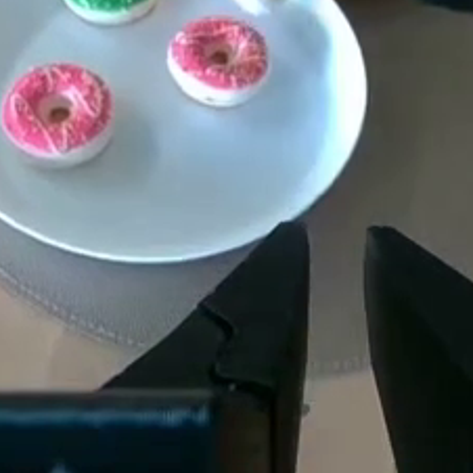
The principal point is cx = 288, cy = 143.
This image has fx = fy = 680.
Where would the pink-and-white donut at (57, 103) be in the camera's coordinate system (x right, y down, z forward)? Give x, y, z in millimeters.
-105, -18, 310
